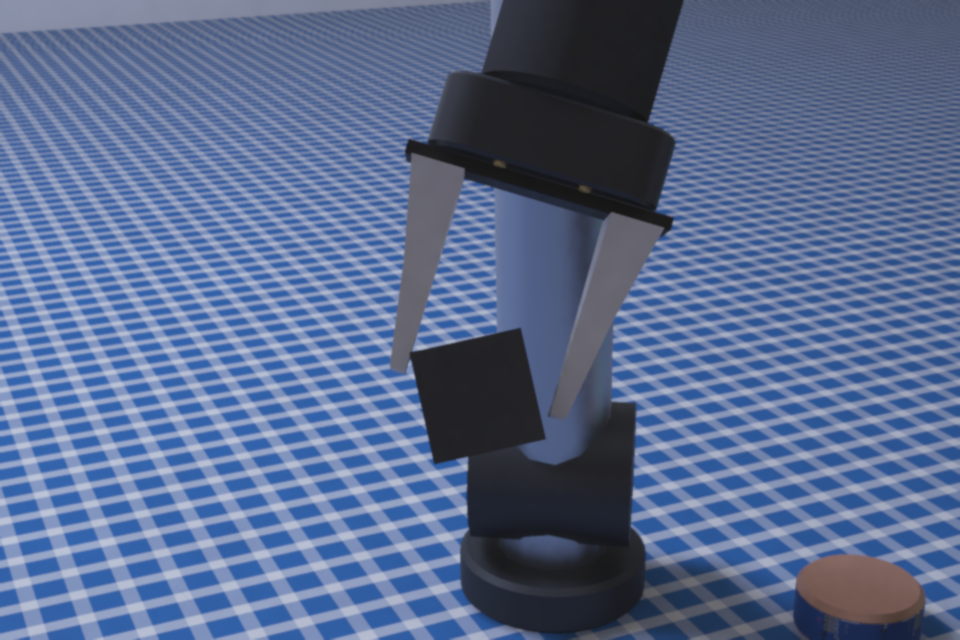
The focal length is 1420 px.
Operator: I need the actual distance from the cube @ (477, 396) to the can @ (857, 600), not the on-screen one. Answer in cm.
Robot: 50
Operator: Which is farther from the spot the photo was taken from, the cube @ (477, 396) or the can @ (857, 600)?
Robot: can
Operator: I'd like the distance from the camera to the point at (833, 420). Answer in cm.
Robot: 128
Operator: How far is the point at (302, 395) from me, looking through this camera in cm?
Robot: 134
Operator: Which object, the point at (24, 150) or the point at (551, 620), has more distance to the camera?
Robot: point at (24, 150)
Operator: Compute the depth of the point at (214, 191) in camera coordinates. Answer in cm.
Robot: 202
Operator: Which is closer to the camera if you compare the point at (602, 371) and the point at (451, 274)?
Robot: point at (602, 371)
